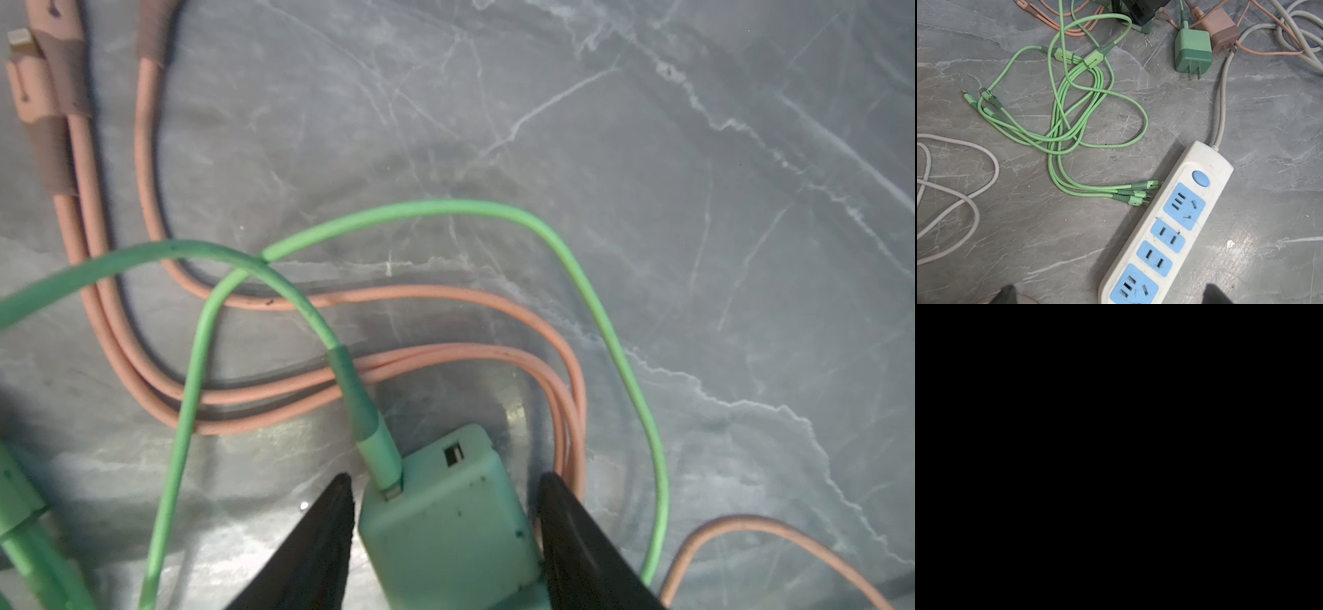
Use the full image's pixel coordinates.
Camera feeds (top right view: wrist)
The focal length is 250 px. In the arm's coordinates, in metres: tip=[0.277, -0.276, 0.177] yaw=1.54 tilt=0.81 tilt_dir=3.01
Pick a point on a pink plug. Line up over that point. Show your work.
Pink plug: at (1219, 29)
Spot straight below the gripper: (1092, 269)
Gap right in the picture ≈ 0.160 m
Gap up in the picture ≈ 0.269 m
Picture right, in the arm's axes = (cos(yaw), sin(yaw)) = (cos(1.54), sin(1.54)) = (0.031, 1.000)
Picture up, in the arm's axes = (-sin(yaw), cos(yaw)) = (-1.000, 0.031)
Move = gap right × picture right + gap up × picture up = 0.160 × (0.031, 1.000) + 0.269 × (-1.000, 0.031) = (-0.264, 0.168) m
Goal = tip + move = (0.277, -0.276) + (-0.264, 0.168) = (0.013, -0.108) m
Distance to move = √((-0.264)² + 0.168²) = 0.313 m
Already lined up (within 0.02 m)? 0.313 ≥ 0.02, so no
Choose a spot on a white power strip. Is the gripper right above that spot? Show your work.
White power strip: at (1167, 236)
Spot straight below the gripper: (1092, 269)
Gap right in the picture ≈ 0.070 m
Gap up in the picture ≈ 0.028 m
Picture right, in the arm's axes = (cos(yaw), sin(yaw)) = (cos(1.54), sin(1.54)) = (0.031, 1.000)
Picture up, in the arm's axes = (-sin(yaw), cos(yaw)) = (-1.000, 0.031)
Move = gap right × picture right + gap up × picture up = 0.070 × (0.031, 1.000) + 0.028 × (-1.000, 0.031) = (-0.026, 0.071) m
Goal = tip + move = (0.277, -0.276) + (-0.026, 0.071) = (0.251, -0.205) m
Distance to move = √((-0.026)² + 0.071²) = 0.076 m
Lined up (within 0.02 m)? 0.076 ≥ 0.02, so no
